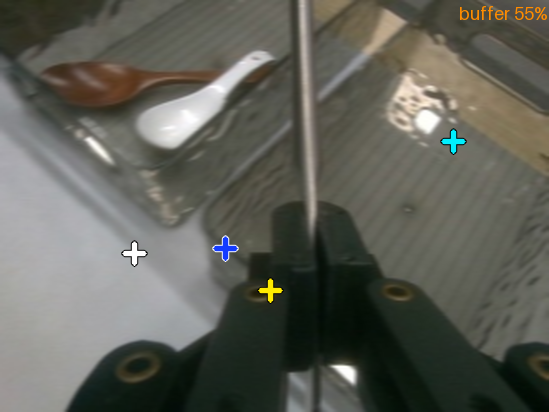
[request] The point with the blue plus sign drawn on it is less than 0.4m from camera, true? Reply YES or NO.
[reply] YES
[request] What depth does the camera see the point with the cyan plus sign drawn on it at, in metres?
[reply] 0.300m
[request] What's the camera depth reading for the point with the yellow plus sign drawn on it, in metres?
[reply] 0.071m
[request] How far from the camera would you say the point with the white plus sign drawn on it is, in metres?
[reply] 0.229m
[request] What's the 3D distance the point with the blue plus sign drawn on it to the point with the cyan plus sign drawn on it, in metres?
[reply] 0.229m
